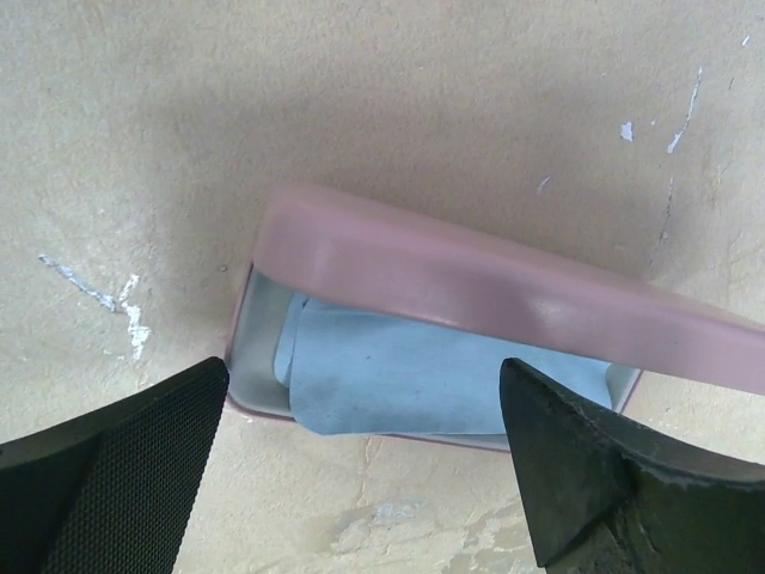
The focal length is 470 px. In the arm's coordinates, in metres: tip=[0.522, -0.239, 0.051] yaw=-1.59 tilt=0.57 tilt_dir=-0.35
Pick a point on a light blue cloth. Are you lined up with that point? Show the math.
Light blue cloth: at (362, 371)
Where the gripper would land: (352, 340)
Error right in the image ≈ 0.004 m
Error up in the image ≈ -0.013 m
Image right, in the arm's axes = (cos(yaw), sin(yaw)) = (cos(-1.59), sin(-1.59)) = (-0.019, -1.000)
Image up, in the arm's axes = (-sin(yaw), cos(yaw)) = (1.000, -0.019)
Move = error right * image right + error up * image up = 0.004 * (-0.019, -1.000) + (-0.013) * (1.000, -0.019) = (-0.013, -0.004) m
Target = tip + move = (0.522, -0.239) + (-0.013, -0.004) = (0.509, -0.243) m
Length of the move = sqrt((-0.013)^2 + (-0.004)^2) = 0.014 m
Lined up (within 0.02 m)? 0.014 < 0.02, so yes
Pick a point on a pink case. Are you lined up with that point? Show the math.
Pink case: at (332, 245)
Where the gripper would land: (352, 340)
Error right in the image ≈ -0.014 m
Error up in the image ≈ 0.051 m
Image right, in the arm's axes = (cos(yaw), sin(yaw)) = (cos(-1.59), sin(-1.59)) = (-0.019, -1.000)
Image up, in the arm's axes = (-sin(yaw), cos(yaw)) = (1.000, -0.019)
Move = error right * image right + error up * image up = -0.014 * (-0.019, -1.000) + 0.051 * (1.000, -0.019) = (0.051, 0.013) m
Target = tip + move = (0.522, -0.239) + (0.051, 0.013) = (0.573, -0.226) m
Length of the move = sqrt(0.051^2 + 0.013^2) = 0.053 m
Lined up (within 0.02 m)? 0.053 >= 0.02, so no
